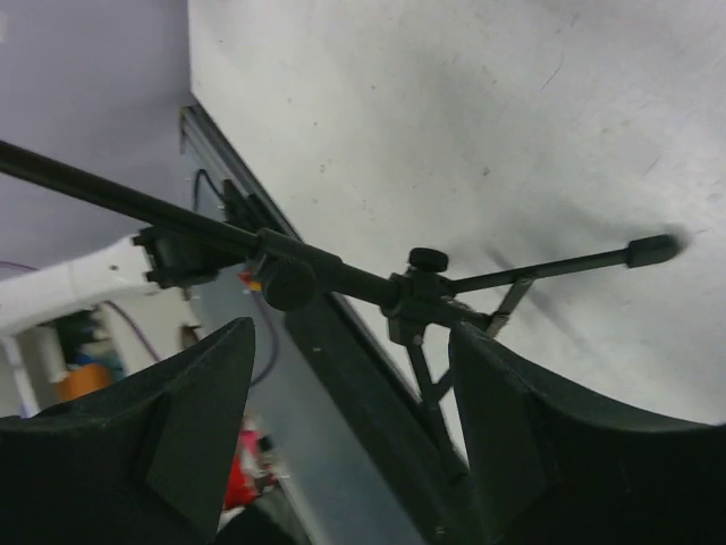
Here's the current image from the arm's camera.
If the thin black rod seen at [618, 256] is to end up where the black round knob seen at [427, 260] is now, must it go right or left in the camera view?
left
If someone said the camera shows the thin black rod seen at [618, 256] on the gripper's left, would you disagree or agree?
disagree
